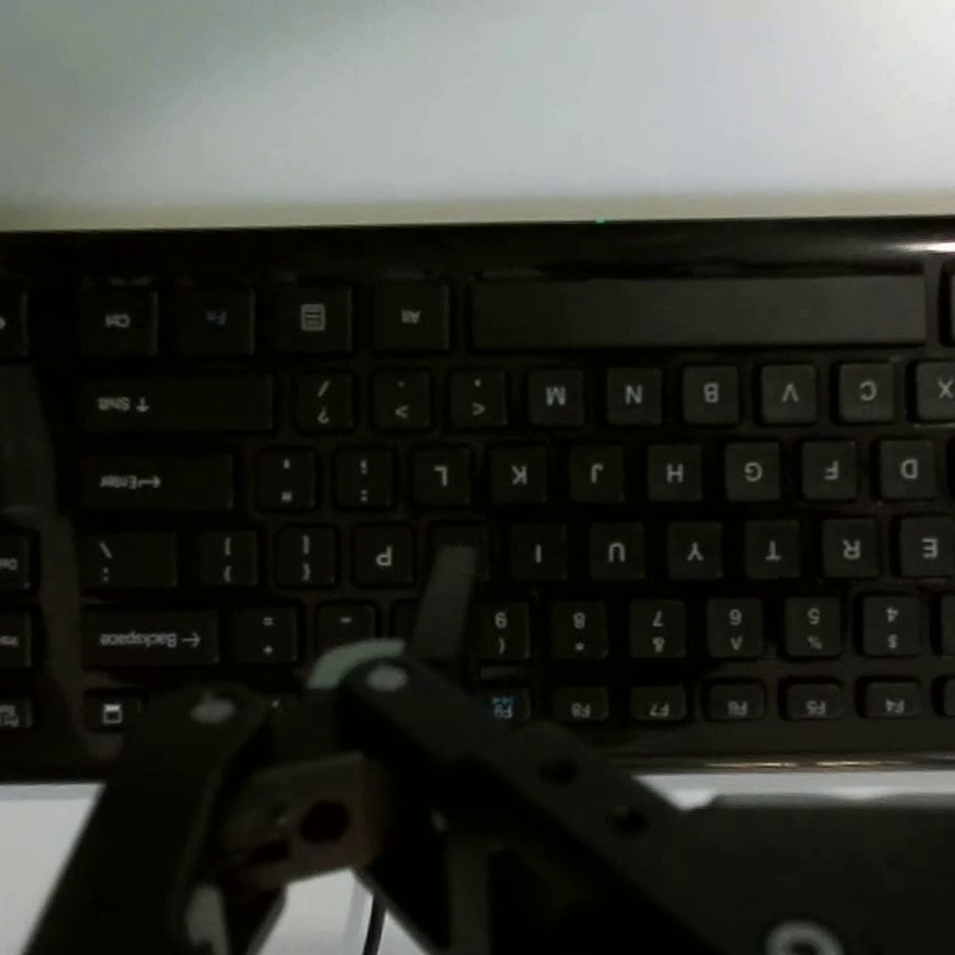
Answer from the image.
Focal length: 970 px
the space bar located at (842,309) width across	1.6 cm
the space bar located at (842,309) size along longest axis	10.9 cm
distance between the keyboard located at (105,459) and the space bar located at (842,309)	18.2 cm
